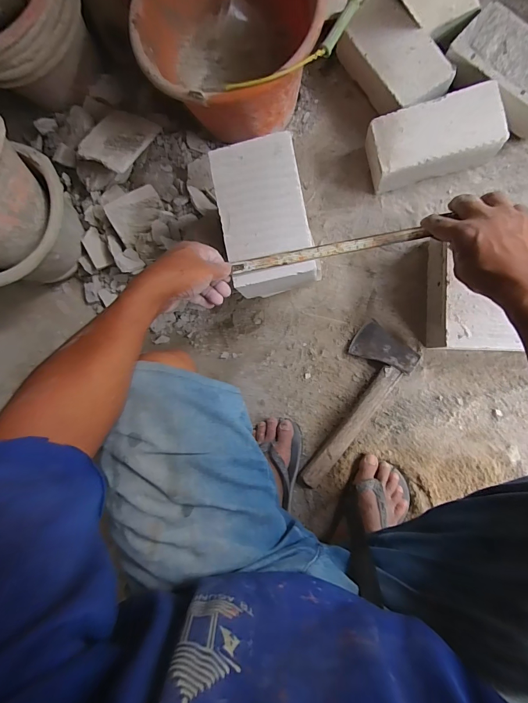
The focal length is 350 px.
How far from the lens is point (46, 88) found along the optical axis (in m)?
0.662

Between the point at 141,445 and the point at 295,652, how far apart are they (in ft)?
0.681

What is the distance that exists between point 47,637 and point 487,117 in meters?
0.783

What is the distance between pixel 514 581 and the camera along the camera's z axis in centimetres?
30.3

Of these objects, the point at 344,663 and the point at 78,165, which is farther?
the point at 78,165

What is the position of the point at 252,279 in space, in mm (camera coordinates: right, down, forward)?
(-17, -101, 488)

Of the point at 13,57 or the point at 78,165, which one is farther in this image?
the point at 78,165

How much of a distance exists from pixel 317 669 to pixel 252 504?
0.616ft

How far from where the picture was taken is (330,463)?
62.0 centimetres

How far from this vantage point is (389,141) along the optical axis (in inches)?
22.62

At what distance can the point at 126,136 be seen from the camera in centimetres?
64.5

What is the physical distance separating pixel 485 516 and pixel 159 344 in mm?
605

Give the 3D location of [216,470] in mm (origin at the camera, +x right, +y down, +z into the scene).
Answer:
(-51, 129, 377)

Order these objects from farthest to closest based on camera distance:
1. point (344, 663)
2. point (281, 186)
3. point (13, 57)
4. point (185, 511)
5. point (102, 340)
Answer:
point (13, 57) → point (281, 186) → point (185, 511) → point (102, 340) → point (344, 663)

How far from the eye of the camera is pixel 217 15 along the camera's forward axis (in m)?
0.616

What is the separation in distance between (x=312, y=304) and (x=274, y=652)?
20.90 inches

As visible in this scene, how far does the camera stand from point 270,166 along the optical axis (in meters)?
0.483

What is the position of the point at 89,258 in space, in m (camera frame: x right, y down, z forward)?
(-0.351, -0.186, 0.701)

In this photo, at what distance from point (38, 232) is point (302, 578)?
0.657 m

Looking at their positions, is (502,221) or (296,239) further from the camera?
(296,239)

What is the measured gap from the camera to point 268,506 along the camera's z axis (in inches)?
16.96

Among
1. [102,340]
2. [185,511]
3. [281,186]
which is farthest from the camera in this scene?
[281,186]

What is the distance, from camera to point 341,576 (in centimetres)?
37.6
